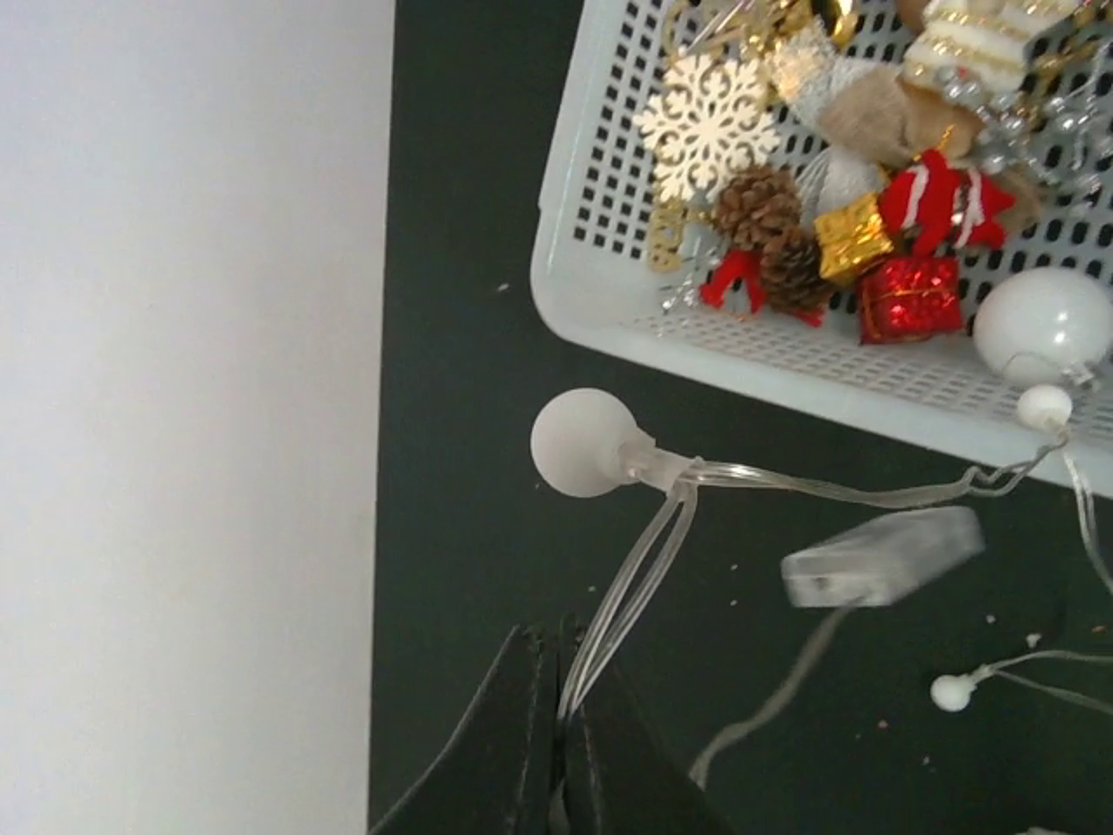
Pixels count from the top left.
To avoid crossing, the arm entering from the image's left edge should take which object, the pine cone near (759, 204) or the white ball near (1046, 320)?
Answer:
the pine cone
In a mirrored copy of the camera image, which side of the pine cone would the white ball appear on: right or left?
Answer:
left
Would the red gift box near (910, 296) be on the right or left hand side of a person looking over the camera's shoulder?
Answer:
right
